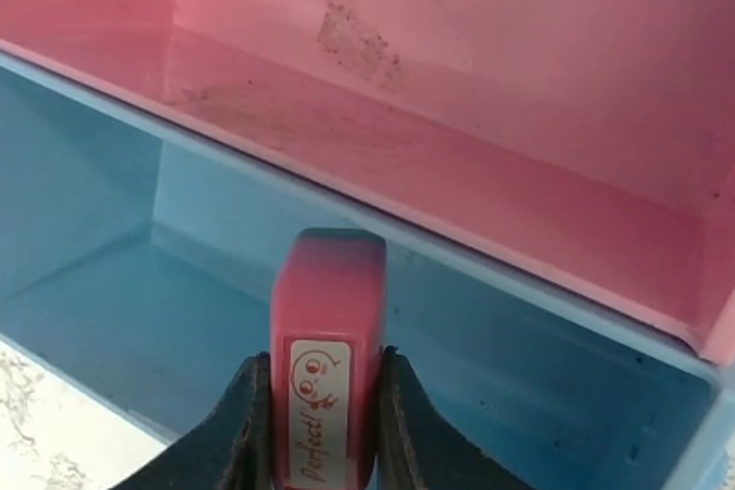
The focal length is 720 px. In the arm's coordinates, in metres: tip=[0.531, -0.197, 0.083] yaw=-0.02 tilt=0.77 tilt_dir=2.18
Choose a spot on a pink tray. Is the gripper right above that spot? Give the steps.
Pink tray: at (606, 61)
Where the gripper would land: (441, 292)
Error right in the image ≈ 0.039 m
Error up in the image ≈ 0.062 m
Image right, in the arm's axes = (cos(yaw), sin(yaw)) = (cos(-0.02), sin(-0.02)) = (1.000, -0.020)
Image up, in the arm's axes = (-sin(yaw), cos(yaw)) = (0.020, 1.000)
Move = error right × image right + error up × image up = 0.039 × (1.000, -0.020) + 0.062 × (0.020, 1.000) = (0.040, 0.061) m
Target = tip + move = (0.531, -0.197) + (0.040, 0.061) = (0.571, -0.136) m
Distance to move = √(0.040² + 0.061²) = 0.073 m
Lined up (within 0.02 m)? 0.073 ≥ 0.02, so no
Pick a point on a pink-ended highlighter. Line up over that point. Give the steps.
Pink-ended highlighter: at (330, 289)
Where the gripper would land: (441, 292)
Error right in the image ≈ 0.011 m, after correcting for the viewing angle (in raw pixels, the point is left of the landing spot)
Error up in the image ≈ 0.023 m
Image right, in the arm's axes = (cos(yaw), sin(yaw)) = (cos(-0.02), sin(-0.02)) = (1.000, -0.020)
Image up, in the arm's axes = (-sin(yaw), cos(yaw)) = (0.020, 1.000)
Move = error right × image right + error up × image up = 0.011 × (1.000, -0.020) + 0.023 × (0.020, 1.000) = (0.011, 0.023) m
Target = tip + move = (0.531, -0.197) + (0.011, 0.023) = (0.542, -0.174) m
Distance to move = √(0.011² + 0.023²) = 0.025 m
Lined up to begin with (within 0.02 m)? 0.025 ≥ 0.02, so no
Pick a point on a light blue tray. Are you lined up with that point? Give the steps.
Light blue tray: at (130, 240)
Where the gripper would land: (441, 292)
Error right in the image ≈ -0.102 m
Error up in the image ≈ 0.007 m
Image right, in the arm's axes = (cos(yaw), sin(yaw)) = (cos(-0.02), sin(-0.02)) = (1.000, -0.020)
Image up, in the arm's axes = (-sin(yaw), cos(yaw)) = (0.020, 1.000)
Move = error right × image right + error up × image up = -0.102 × (1.000, -0.020) + 0.007 × (0.020, 1.000) = (-0.102, 0.009) m
Target = tip + move = (0.531, -0.197) + (-0.102, 0.009) = (0.429, -0.188) m
Distance to move = √((-0.102)² + 0.009²) = 0.102 m
Lined up (within 0.02 m)? 0.102 ≥ 0.02, so no
